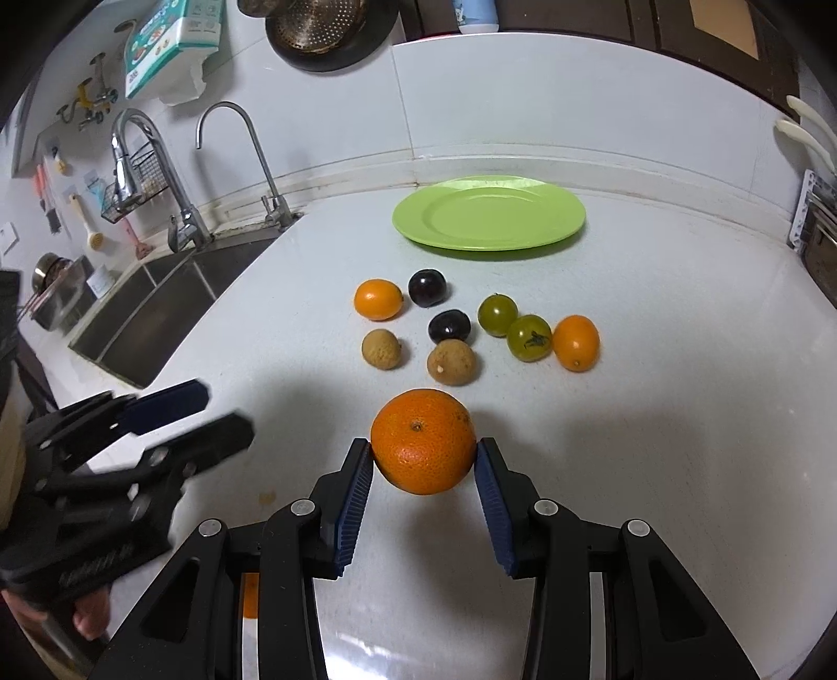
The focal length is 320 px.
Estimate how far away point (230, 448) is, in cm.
10.6
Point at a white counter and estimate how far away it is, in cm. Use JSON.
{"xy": [654, 419], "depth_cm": 15.3}
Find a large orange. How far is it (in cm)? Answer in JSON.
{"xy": [422, 442], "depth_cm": 10.4}
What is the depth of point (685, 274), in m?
0.234
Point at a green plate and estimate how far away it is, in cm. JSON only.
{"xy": [489, 215], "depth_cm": 33.9}
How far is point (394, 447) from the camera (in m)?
0.105
